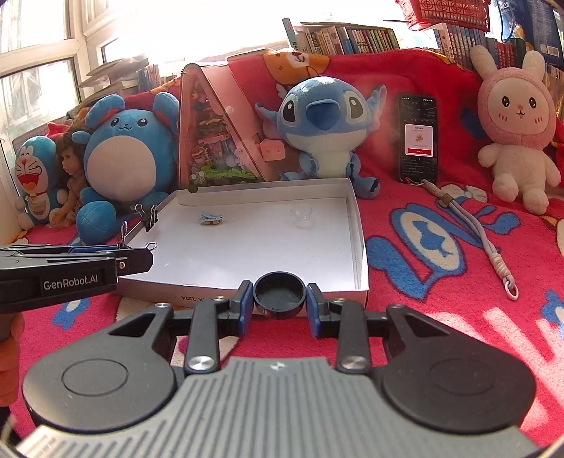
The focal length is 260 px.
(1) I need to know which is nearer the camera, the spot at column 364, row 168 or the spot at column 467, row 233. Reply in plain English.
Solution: The closer one is the spot at column 467, row 233.
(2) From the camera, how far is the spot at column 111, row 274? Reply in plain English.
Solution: 123 millimetres.
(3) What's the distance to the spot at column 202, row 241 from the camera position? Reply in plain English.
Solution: It's roughly 345 millimetres from the lens.
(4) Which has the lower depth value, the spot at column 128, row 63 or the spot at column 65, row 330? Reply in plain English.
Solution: The closer one is the spot at column 65, row 330.
